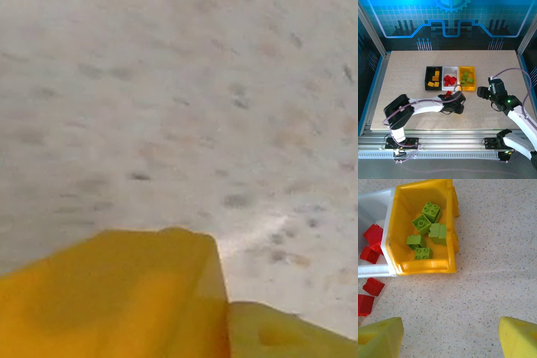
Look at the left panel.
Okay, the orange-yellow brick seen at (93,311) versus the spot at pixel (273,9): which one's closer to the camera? The orange-yellow brick seen at (93,311)
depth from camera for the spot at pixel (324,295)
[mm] Roughly 150 millimeters
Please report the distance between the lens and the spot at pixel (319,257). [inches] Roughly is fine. Roughly 6 inches
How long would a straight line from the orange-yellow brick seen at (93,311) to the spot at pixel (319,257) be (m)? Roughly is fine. Roughly 0.07 meters
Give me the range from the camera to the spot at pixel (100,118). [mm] Roughly 125 millimeters
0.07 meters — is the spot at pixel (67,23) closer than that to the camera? No
